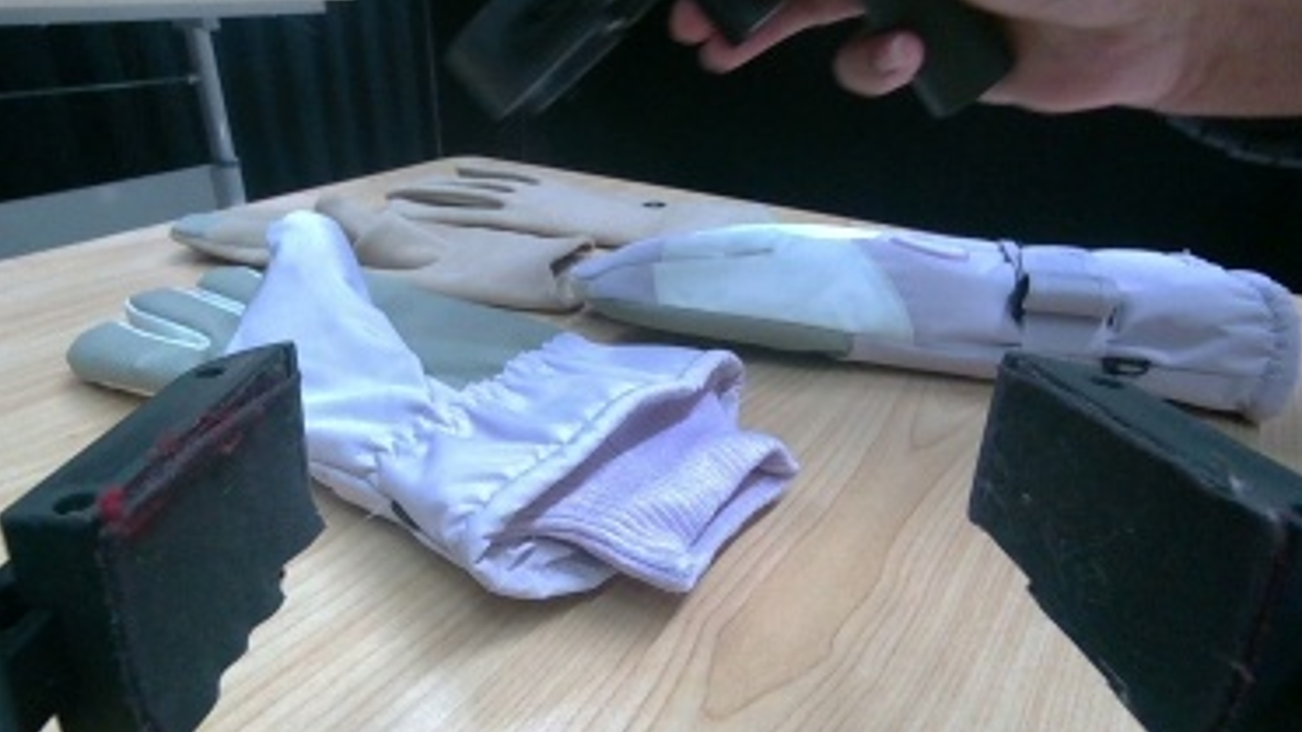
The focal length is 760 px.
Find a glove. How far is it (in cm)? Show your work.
Position in the image: (908, 299)
Opposite edges: (928, 370), (947, 239)
Size in pixels = √((947 − 928)² + (370 − 239)²) = 132 px
Actual size ≈ 5.2 cm
Distance from the camera = focal length × actual size ÷ size in pixels = 760 × 5.2 ÷ 132 = 29.9 cm
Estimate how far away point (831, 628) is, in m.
0.18
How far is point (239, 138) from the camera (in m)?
1.59
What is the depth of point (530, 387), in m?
0.22
